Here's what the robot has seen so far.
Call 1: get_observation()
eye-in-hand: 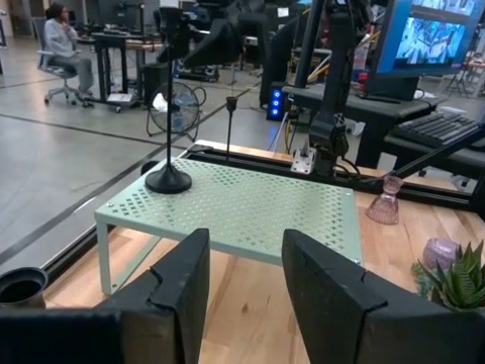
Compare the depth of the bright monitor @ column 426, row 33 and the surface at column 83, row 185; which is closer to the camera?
the bright monitor @ column 426, row 33
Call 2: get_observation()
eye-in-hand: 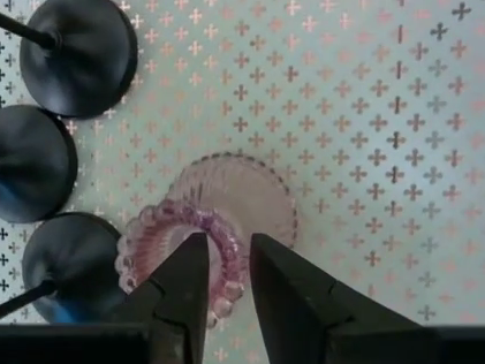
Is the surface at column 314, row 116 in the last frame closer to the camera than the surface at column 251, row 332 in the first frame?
yes
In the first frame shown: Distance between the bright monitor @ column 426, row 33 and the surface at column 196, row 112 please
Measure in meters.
2.77 m
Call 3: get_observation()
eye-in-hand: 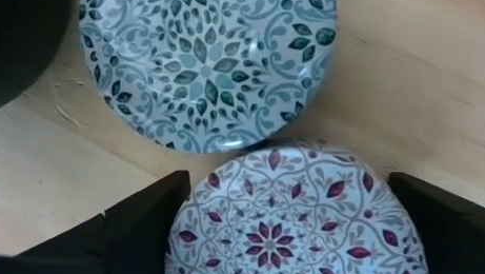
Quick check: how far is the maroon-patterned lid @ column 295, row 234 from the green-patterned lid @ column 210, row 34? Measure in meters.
0.05 m
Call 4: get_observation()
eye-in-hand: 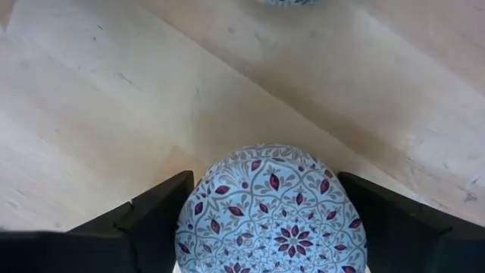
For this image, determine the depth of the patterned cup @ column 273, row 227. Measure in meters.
0.07 m
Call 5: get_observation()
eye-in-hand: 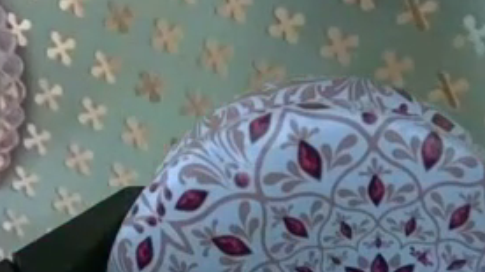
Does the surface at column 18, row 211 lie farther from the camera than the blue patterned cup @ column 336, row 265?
yes
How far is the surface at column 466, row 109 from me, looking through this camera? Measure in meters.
0.09 m
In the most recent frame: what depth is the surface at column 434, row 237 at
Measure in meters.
0.07 m
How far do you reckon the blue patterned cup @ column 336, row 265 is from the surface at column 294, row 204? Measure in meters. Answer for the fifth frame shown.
0.01 m
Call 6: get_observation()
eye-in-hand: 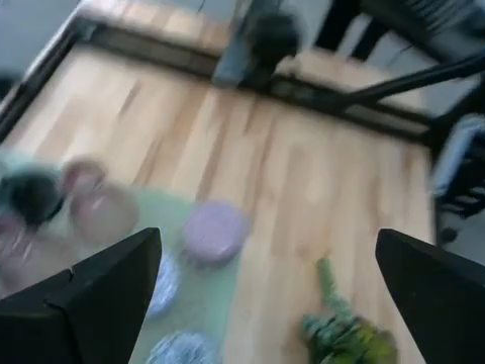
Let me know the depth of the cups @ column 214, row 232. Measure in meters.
0.31 m
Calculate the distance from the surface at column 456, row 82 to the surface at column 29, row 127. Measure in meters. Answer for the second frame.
0.20 m
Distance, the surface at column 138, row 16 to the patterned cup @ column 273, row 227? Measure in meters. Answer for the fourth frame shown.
0.10 m
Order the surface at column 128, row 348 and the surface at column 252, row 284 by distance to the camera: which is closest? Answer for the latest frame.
the surface at column 128, row 348
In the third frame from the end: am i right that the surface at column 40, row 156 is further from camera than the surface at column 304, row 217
yes
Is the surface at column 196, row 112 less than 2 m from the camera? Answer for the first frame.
no
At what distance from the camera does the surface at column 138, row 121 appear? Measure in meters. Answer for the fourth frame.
0.11 m
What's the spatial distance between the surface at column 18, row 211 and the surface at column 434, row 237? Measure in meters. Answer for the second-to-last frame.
0.08 m
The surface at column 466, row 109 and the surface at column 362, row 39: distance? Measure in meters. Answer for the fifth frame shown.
0.02 m
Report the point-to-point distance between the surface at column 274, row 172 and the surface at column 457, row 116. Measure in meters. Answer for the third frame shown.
0.06 m
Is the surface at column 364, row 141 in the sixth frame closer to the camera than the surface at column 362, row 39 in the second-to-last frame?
no
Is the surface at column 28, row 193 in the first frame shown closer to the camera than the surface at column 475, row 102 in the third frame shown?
no
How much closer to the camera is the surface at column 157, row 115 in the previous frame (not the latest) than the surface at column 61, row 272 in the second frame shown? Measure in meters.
0.08 m
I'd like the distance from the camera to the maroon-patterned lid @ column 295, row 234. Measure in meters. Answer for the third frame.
0.07 m
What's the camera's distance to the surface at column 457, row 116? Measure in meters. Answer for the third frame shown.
0.10 m
